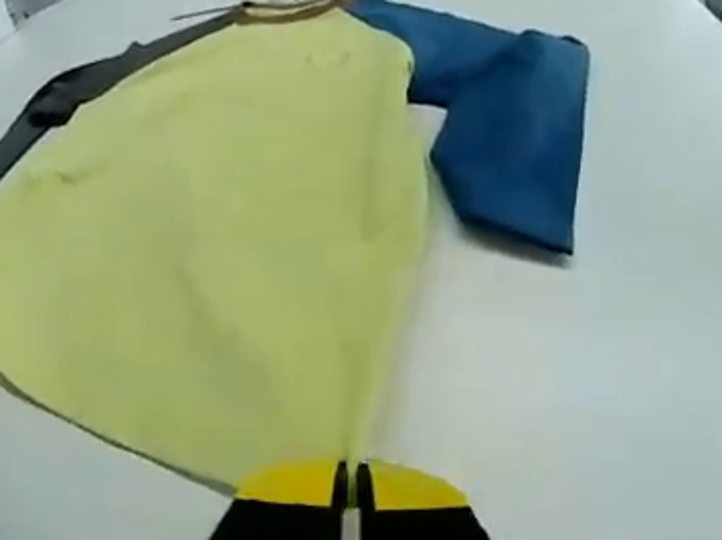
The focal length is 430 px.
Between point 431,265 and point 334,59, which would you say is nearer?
point 431,265

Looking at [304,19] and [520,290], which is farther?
[304,19]

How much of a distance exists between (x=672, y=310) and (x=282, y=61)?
1.030 feet

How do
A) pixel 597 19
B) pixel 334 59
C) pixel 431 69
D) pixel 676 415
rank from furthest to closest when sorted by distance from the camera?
pixel 597 19, pixel 334 59, pixel 431 69, pixel 676 415

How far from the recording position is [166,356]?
0.165m

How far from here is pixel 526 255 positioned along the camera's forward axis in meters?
0.180

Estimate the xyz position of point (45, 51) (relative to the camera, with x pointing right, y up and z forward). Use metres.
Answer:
(-0.579, 0.402, 0.546)

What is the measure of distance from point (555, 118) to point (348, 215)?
13.4 cm

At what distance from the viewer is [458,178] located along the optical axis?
20.0 centimetres

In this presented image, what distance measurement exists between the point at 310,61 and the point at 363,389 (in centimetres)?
25.7

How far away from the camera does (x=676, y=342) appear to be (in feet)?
0.475

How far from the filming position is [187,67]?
33.1cm

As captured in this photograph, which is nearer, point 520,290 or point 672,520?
point 672,520

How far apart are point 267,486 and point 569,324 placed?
13.0 cm

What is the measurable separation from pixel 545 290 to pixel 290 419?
0.115 metres

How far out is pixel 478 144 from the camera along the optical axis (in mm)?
211

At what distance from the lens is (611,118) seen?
232 millimetres

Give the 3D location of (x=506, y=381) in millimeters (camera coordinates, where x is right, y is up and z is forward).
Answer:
(55, -42, 149)

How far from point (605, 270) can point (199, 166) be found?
22.8 centimetres

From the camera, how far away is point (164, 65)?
0.340 metres

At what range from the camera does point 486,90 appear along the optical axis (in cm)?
23.1

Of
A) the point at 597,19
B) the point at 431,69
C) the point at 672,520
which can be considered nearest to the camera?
the point at 672,520

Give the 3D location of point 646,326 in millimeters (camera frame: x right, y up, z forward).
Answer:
(122, -25, 152)
